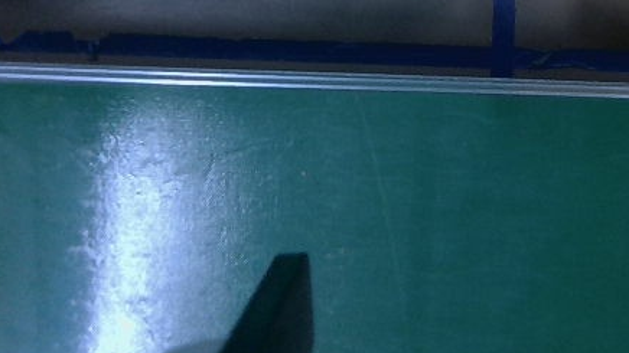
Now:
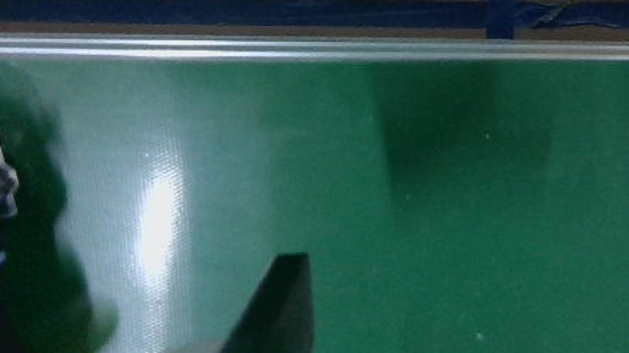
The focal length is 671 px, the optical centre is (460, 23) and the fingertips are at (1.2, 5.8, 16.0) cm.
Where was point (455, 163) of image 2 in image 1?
[458, 177]
